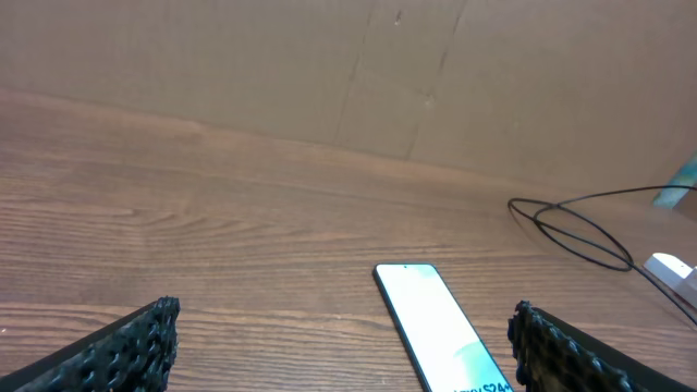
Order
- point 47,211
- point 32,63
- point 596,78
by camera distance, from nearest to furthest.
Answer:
1. point 47,211
2. point 32,63
3. point 596,78

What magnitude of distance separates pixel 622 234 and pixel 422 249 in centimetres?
46.8

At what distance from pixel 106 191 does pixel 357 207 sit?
289mm

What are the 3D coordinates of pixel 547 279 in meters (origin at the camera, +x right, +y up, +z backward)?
(0.255, -0.106, -0.453)

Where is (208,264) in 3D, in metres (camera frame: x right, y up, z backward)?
(-0.129, -0.061, -0.323)

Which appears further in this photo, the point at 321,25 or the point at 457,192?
the point at 457,192

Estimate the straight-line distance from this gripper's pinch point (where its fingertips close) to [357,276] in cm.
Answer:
27.2

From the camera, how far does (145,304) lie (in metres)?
0.27

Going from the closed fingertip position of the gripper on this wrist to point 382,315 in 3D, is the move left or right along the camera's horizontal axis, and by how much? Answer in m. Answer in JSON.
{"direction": "right", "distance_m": 0.032}

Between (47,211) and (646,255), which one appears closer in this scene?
(47,211)

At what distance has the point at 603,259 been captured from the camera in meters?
0.54

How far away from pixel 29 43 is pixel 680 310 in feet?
3.10

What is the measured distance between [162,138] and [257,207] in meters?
0.20

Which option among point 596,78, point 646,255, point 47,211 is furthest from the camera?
point 596,78

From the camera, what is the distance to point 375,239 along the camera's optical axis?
0.43 m

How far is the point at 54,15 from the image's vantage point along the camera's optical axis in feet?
1.50

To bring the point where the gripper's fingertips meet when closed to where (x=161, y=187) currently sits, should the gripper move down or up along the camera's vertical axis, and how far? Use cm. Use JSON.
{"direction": "up", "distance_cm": 4.4}

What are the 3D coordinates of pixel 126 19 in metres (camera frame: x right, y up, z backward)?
(-0.302, 0.241, -0.475)

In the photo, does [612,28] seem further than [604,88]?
No

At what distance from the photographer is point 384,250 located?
412 millimetres

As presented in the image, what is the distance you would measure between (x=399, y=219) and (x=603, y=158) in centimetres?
58.9

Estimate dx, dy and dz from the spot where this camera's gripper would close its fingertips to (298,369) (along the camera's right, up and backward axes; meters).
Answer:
(-0.036, -0.094, -0.165)

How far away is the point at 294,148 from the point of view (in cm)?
58.3

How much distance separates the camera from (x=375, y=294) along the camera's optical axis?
34.7 centimetres

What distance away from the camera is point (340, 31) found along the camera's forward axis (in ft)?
1.76

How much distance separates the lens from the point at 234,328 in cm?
27.5

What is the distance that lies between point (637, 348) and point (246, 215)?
0.46 m
